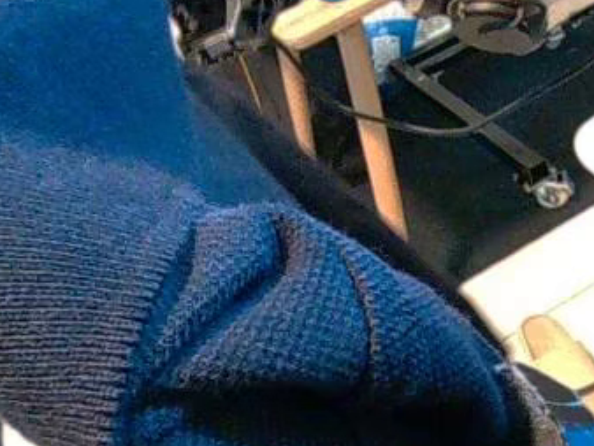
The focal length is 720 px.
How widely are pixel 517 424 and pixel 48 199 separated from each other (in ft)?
0.180

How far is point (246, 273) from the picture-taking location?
2.73 inches

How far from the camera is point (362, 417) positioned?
70mm

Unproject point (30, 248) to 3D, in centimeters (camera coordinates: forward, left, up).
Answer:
(7.0, 2.5, -0.3)

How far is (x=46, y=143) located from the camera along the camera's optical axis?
0.084 metres

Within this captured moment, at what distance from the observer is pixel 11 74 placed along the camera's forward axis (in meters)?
0.088

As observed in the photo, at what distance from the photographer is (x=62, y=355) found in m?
0.066

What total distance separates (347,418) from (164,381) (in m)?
0.019

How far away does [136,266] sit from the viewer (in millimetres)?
69

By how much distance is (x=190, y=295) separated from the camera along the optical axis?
67 millimetres

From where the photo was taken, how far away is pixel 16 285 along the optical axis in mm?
69

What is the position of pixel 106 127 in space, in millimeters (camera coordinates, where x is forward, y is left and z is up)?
(95, 24, 12)

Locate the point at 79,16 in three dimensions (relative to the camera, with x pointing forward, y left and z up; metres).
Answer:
(0.105, 0.030, 0.028)

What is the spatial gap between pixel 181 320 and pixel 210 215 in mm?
15

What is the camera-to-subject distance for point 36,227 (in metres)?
0.072

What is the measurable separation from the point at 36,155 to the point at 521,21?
38.0cm
